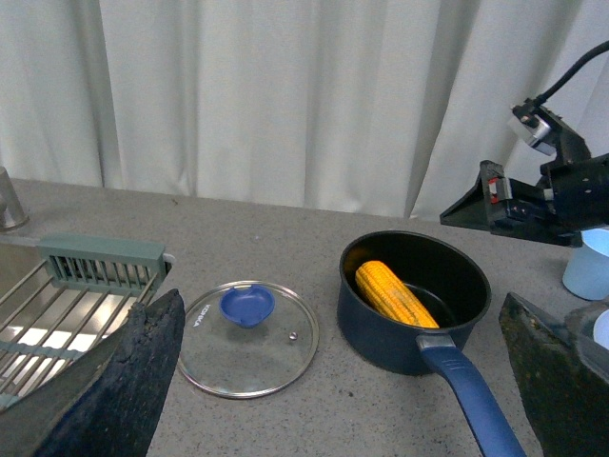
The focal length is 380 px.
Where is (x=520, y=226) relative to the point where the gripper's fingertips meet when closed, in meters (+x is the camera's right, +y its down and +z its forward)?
(0.169, -0.026, 0.210)

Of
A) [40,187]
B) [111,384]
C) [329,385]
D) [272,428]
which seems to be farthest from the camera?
[40,187]

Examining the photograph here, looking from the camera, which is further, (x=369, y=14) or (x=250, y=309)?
(x=369, y=14)

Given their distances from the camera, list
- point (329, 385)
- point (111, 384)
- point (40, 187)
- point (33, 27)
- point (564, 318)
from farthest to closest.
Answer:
point (40, 187) → point (33, 27) → point (564, 318) → point (329, 385) → point (111, 384)

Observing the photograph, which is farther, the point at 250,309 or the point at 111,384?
the point at 250,309

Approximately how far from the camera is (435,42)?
1.805 feet

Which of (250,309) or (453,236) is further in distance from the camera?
(453,236)

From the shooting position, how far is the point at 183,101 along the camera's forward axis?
2.105 ft

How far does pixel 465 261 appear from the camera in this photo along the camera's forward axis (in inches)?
18.14

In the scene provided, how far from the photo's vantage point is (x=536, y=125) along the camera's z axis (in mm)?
323

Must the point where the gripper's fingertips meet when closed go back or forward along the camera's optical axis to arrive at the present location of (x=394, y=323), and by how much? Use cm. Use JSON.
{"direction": "forward", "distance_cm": 26.9}

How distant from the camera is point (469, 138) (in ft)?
1.99

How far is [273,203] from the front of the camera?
0.72m

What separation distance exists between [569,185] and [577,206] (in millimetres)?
17

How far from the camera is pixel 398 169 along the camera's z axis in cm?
64.8

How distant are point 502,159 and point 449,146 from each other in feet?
0.33

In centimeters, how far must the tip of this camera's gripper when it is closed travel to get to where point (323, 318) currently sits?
39.4

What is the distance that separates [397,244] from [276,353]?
213 millimetres

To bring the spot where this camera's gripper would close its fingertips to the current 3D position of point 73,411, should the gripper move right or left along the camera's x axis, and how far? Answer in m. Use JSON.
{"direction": "left", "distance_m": 0.047}

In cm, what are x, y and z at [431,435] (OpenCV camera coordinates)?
(12.3, 19.3, 36.3)

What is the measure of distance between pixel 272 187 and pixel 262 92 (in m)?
0.17

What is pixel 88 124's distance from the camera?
0.68 m

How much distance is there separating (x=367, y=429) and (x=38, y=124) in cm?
72.7

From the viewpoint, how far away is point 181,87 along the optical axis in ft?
2.05

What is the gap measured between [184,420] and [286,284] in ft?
0.74

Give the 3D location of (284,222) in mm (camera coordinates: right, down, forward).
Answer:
(-35, -22, 671)

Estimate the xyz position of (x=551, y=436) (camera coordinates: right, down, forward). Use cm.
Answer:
(5.3, 4.3, 8.1)
